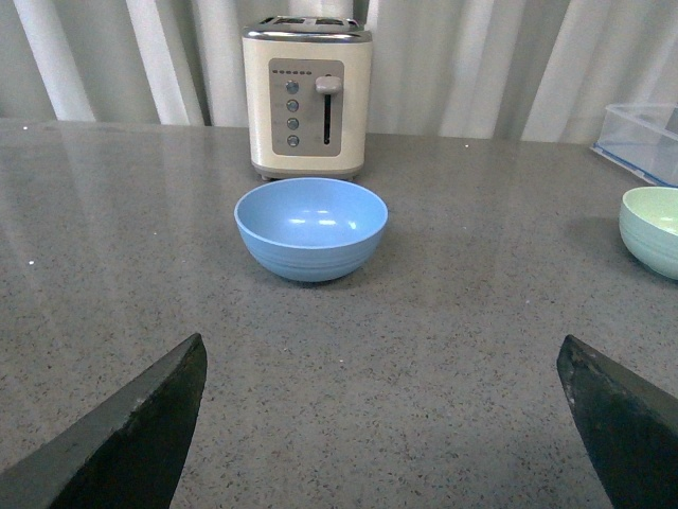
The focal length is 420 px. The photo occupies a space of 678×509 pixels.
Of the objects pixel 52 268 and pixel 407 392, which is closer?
pixel 407 392

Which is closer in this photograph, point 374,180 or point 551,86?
point 374,180

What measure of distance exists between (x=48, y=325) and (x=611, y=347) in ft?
1.450

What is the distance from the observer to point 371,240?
0.353m

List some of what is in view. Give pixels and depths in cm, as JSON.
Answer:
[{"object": "green bowl", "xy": [653, 229], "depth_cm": 39.0}, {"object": "blue bowl", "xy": [310, 227], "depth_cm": 44.8}]

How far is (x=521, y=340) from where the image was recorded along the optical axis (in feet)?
1.080

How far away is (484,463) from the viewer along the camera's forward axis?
0.787 ft

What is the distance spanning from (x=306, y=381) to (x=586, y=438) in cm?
21.8

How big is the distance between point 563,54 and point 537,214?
1.169ft

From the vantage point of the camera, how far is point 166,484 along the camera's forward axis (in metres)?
0.083

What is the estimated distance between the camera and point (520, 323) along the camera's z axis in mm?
347

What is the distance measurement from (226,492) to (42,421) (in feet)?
0.428

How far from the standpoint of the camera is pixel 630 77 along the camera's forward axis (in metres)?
0.740

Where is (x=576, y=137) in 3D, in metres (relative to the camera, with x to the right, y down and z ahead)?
(0.452, -0.234, 0.795)

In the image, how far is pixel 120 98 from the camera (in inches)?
31.47

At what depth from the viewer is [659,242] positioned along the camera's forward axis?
0.388 m

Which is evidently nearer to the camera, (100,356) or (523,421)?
(523,421)

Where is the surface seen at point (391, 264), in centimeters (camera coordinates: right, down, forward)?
(5.3, 0.4, 42.2)
